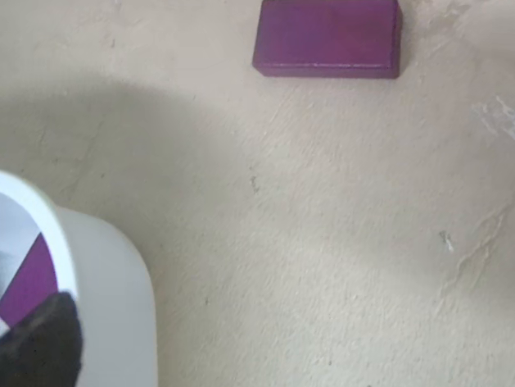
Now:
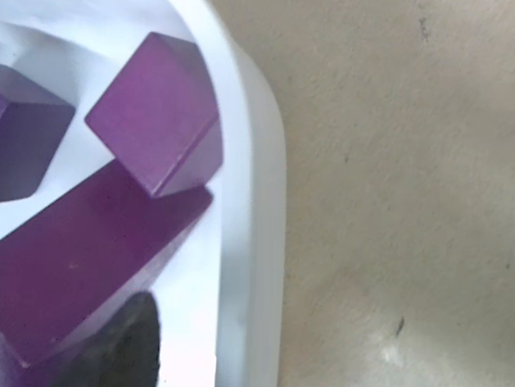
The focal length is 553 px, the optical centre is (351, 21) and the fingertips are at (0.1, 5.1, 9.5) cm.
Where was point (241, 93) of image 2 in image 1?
[73, 274]
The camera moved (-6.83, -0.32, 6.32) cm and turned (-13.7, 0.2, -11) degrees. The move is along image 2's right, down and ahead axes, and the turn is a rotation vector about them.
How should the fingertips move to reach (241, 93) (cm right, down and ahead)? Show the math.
Same point in image 1: (73, 274)
Lens distortion: small
Corrected for the turn = (73, 274) rotated by (13.7, -0.2, 11) degrees = (60, 76)
Shift in x = 60 - 241 = -181 px
Pixels from centre = 60 - 351 = -291 px
Depth = (focal length * move right - pixels from centre * move ahead) / shift = (553 * (-6.83) - (-291) * 6.32) / (-181) = (-3776.99 - (-1839.12)) / (-181) = -1937.87 / (-181) = 10.7 cm
Right of the camera = (x - centre x) * depth / focal length = (241 - 351) * 10.7 / 553 = -2.1 cm
Down from the camera = (y - centre y) * depth / focal length = (93 - 21) * 10.7 / 553 = 1.4 cm
Offset = (right, down, depth) - fingertips = (-2.1, 1.4, 10.7) - (0.1, 5.1, 9.5) = (-2.2, -3.7, 1.2) cm
Is that point where the fingertips would close? no
